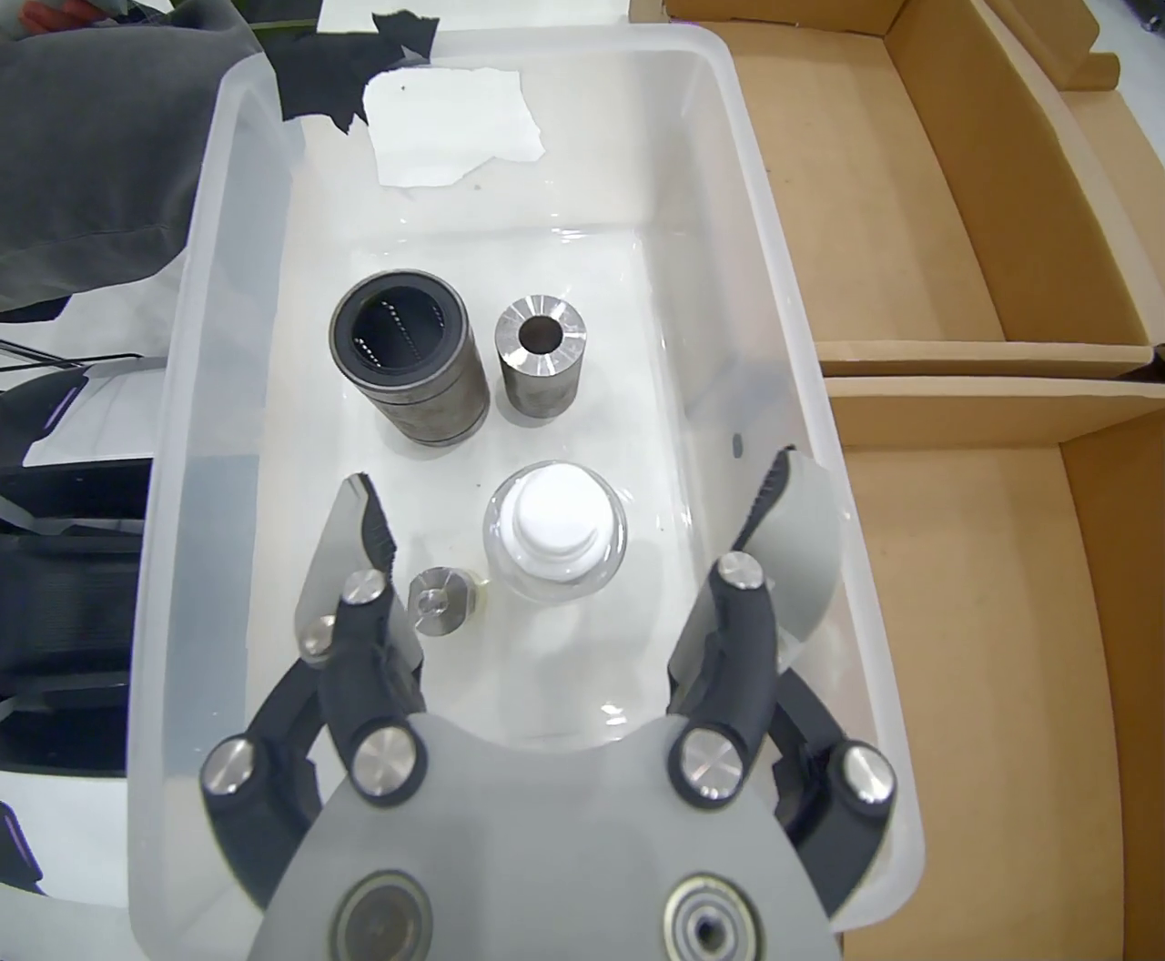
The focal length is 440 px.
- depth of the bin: 13.5 cm.
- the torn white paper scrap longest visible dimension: 7.1 cm.
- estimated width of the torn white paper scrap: 4.6 cm.
